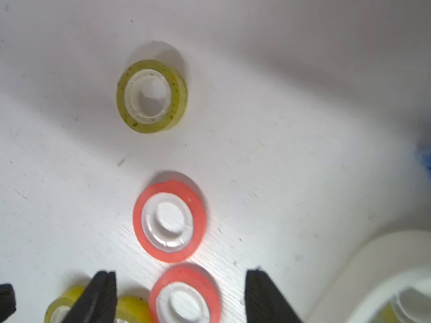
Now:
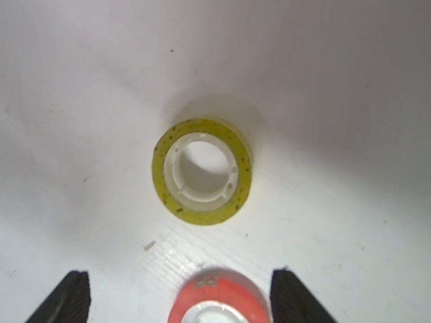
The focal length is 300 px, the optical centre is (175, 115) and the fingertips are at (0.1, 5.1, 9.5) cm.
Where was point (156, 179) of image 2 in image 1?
[119, 104]
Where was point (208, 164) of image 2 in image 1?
[156, 96]
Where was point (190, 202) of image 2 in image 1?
[142, 119]
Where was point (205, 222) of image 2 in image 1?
[151, 130]
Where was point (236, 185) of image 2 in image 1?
[169, 103]
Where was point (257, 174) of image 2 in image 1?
[190, 98]
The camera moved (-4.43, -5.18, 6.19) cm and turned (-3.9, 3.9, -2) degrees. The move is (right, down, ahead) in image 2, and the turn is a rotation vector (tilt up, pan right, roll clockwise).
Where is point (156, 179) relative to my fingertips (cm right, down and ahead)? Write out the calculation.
In image 1: (119, 104)
Lens distortion: small
Without the rotation = (119, 104) rotated by (3.9, -3.9, 2) degrees = (98, 81)
Parallax in y = 81 - 179 = -98 px
Pixels from centre = 81 - 115 = -34 px
Depth = (focal length * move down - pixels from centre * move ahead) / parallax = (300 * (-5.18) - (-34) * 6.19) / (-98) = (-1554 - (-210.46)) / (-98) = -1343.54 / (-98) = 13.7 cm
Right of the camera ≈ -0.9 cm
Down from the camera ≈ 2.7 cm
From the fingertips = (right, down, depth) - fingertips = (-0.9, 2.7, 13.7) - (0.1, 5.1, 9.5) = (-1.0, -2.4, 4.2) cm
Between the fingers? no
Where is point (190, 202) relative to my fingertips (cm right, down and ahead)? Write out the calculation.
In image 1: (142, 119)
Lens distortion: small
Without the rotation = (142, 119) rotated by (3.9, -3.9, 2) degrees = (121, 97)
Parallax in y = 97 - 202 = -105 px
Pixels from centre = 97 - 115 = -18 px
Depth = (focal length * move down - pixels from centre * move ahead) / parallax = (300 * (-5.18) - (-18) * 6.19) / (-105) = (-1554 - (-111.42)) / (-105) = -1442.58 / (-105) = 13.7 cm
Right of the camera ≈ 0.7 cm
Down from the camera ≈ 3.7 cm
From the fingertips = (right, down, depth) - fingertips = (0.7, 3.7, 13.7) - (0.1, 5.1, 9.5) = (0.6, -1.4, 4.2) cm
Between the fingers? no
